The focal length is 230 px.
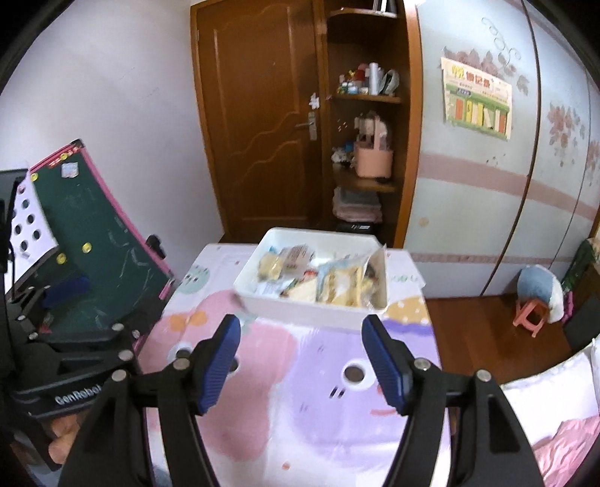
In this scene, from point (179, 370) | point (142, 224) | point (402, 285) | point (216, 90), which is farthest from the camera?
point (216, 90)

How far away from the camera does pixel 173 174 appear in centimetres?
118.5

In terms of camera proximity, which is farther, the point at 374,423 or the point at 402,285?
the point at 402,285

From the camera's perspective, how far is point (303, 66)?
3.515 feet

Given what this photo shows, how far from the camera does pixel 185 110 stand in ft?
3.779

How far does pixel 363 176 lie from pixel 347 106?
0.579m

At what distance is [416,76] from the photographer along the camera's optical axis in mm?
580

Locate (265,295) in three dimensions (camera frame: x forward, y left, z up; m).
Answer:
(0.484, 0.075, -0.080)

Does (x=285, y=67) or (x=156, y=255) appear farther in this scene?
(x=285, y=67)

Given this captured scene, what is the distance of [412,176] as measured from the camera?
0.851 m

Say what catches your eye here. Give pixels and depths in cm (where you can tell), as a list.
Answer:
- packets [338, 286]: 47.7 cm
- pink blanket [563, 446]
- small pink stool [531, 316]

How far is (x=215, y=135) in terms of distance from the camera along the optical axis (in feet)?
4.682

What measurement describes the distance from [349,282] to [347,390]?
0.218 m

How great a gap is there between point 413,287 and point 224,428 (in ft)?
1.763

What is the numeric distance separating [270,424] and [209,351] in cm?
33.7

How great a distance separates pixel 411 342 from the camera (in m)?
0.422

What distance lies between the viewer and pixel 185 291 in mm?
584

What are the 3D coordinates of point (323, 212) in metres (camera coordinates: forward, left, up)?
(1.723, -0.173, 0.349)
